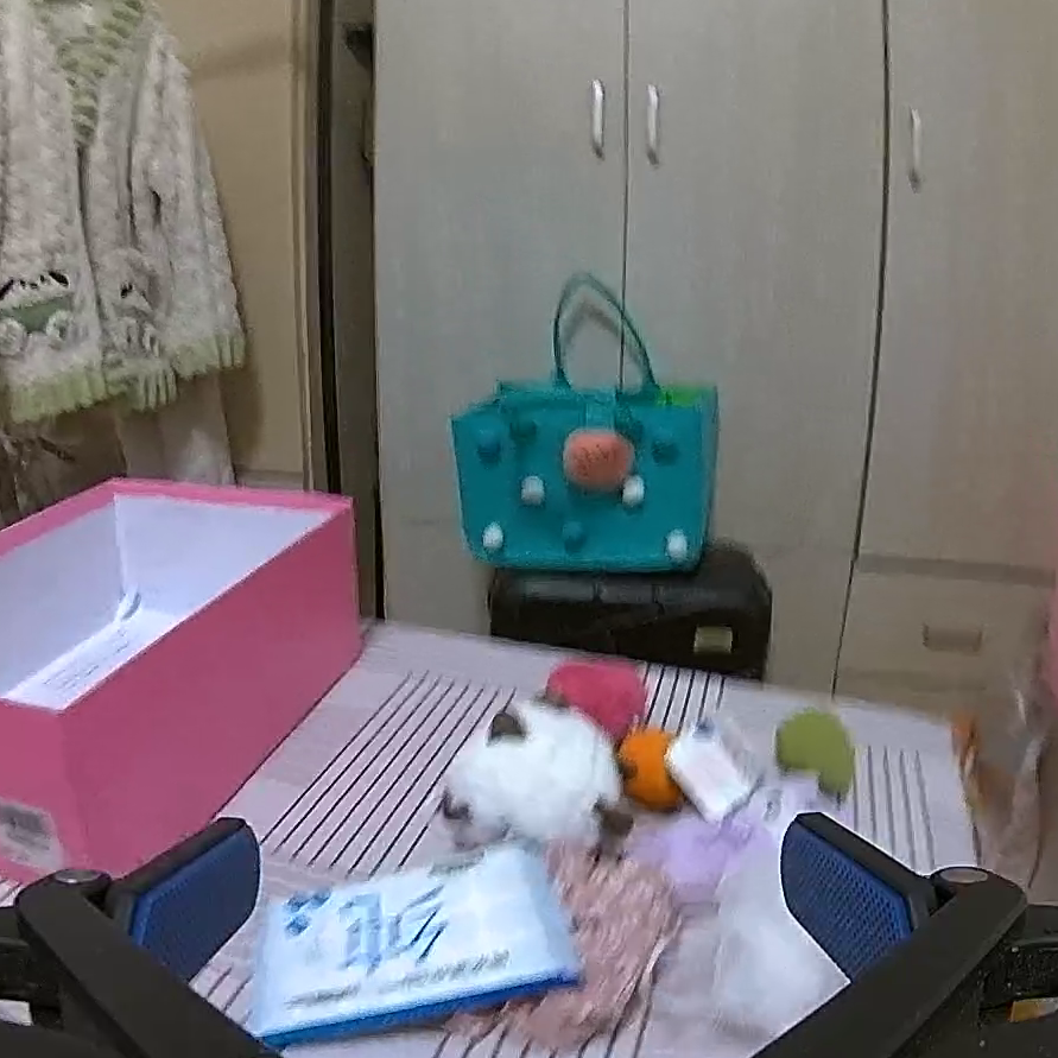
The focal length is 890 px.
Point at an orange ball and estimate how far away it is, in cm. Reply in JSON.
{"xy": [646, 765], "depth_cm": 40.8}
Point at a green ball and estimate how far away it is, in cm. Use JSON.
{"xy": [816, 748], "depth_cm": 44.7}
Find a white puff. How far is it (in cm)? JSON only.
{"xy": [755, 945], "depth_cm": 28.7}
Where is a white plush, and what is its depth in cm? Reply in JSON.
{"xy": [537, 774], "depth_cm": 36.9}
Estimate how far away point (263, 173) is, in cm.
119.9
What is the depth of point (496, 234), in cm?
109.8
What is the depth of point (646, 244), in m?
1.073
